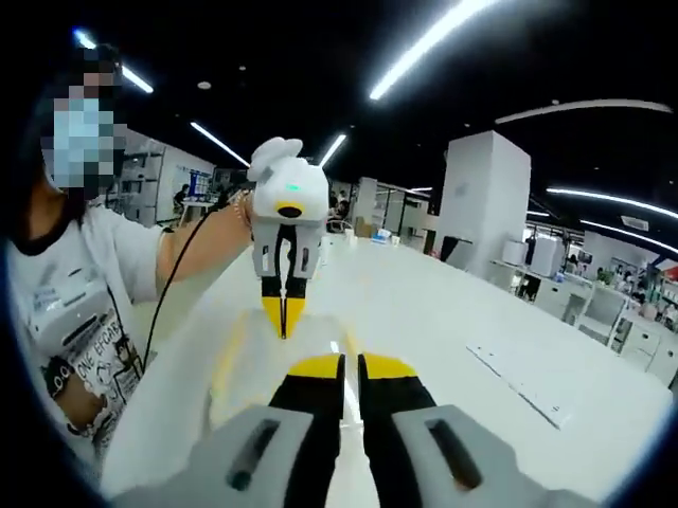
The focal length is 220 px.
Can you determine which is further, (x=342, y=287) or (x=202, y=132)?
(x=202, y=132)

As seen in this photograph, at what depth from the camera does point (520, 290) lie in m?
2.92

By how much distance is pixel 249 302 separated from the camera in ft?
1.43

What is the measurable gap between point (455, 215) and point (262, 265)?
3.42 metres

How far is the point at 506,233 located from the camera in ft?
8.73

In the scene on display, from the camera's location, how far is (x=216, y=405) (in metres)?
0.17

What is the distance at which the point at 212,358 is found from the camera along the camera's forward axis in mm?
242

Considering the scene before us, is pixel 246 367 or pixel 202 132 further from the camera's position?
pixel 202 132

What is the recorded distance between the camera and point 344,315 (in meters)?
0.47

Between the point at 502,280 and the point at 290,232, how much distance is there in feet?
11.10

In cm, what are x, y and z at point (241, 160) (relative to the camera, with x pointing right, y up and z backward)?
(-309.7, 269.6, -524.1)

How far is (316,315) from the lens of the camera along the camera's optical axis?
0.44 meters

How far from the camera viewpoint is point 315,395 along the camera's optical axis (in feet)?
0.23

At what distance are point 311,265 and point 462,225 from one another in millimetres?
3214

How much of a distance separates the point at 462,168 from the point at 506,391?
11.497ft

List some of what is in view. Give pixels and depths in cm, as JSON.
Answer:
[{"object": "box", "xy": [520, 386], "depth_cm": 25.3}]

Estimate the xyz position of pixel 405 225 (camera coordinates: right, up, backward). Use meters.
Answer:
(1.300, 0.778, -5.411)

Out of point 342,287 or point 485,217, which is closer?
point 342,287
